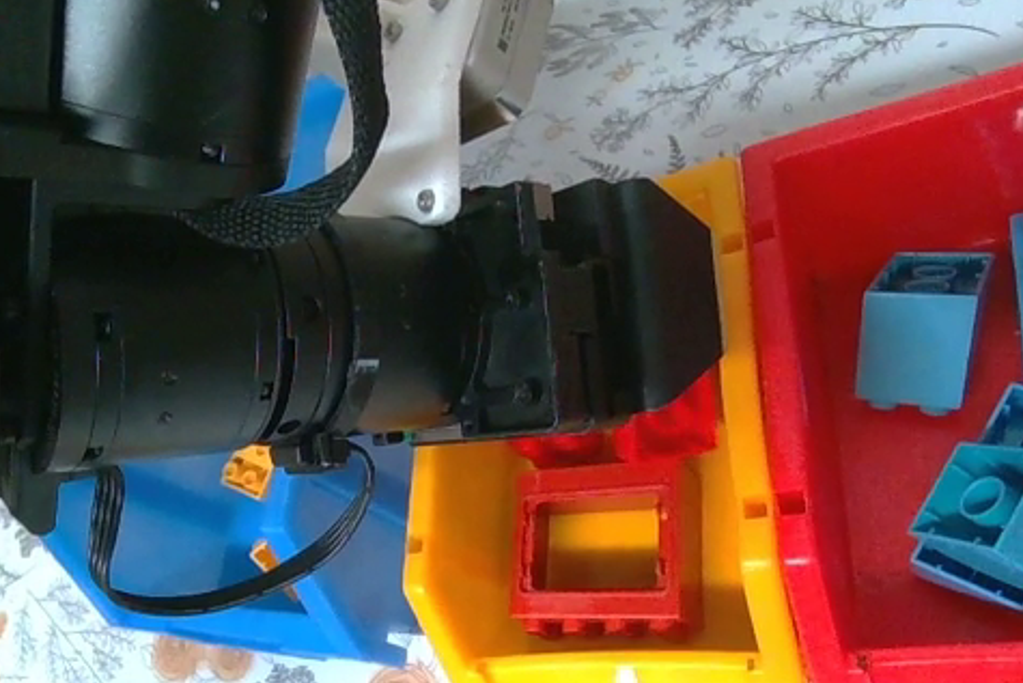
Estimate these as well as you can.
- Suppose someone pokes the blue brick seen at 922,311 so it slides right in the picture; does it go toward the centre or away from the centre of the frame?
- Away from the centre
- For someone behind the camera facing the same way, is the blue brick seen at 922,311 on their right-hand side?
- Yes
